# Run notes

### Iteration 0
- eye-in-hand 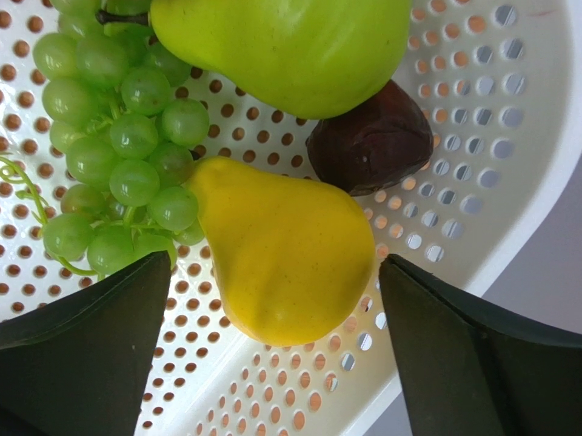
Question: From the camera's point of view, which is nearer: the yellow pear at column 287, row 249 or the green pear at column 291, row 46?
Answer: green pear

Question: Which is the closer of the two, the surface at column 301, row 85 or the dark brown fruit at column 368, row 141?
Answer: surface at column 301, row 85

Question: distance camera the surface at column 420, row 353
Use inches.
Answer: 4

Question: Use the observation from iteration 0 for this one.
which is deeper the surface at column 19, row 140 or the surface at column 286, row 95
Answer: surface at column 19, row 140


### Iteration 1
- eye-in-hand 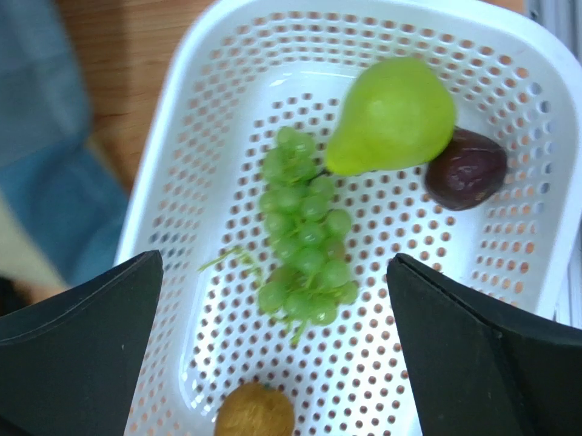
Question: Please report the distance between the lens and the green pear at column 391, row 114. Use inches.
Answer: 9

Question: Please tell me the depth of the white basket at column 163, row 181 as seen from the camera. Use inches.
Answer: 10

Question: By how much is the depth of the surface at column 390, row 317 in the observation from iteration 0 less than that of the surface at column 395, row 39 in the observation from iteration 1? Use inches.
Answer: 4

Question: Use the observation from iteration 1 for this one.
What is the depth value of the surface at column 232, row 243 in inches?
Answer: 12

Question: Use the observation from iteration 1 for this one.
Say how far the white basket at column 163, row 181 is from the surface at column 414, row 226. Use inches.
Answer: 7

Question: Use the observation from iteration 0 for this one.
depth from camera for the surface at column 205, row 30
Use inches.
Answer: 5

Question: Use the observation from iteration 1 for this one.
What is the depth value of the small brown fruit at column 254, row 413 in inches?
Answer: 11

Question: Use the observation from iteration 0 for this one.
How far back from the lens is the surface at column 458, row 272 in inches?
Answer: 6

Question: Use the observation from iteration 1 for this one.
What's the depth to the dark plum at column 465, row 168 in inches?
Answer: 10

